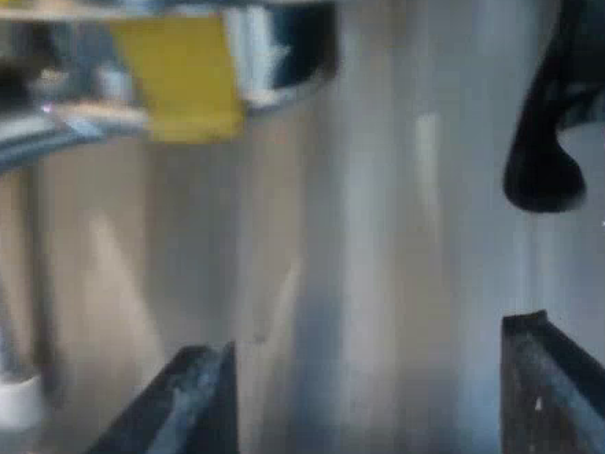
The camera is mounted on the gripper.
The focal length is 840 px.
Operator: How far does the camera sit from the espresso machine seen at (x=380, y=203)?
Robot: around 21.2 cm
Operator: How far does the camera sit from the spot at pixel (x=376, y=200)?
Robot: around 21.2 cm
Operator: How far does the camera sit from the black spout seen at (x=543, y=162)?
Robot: around 13.8 cm
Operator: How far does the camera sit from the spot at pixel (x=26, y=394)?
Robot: around 25.9 cm
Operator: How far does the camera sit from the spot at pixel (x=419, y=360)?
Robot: around 22.5 cm
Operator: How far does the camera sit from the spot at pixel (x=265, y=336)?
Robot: around 23.4 cm
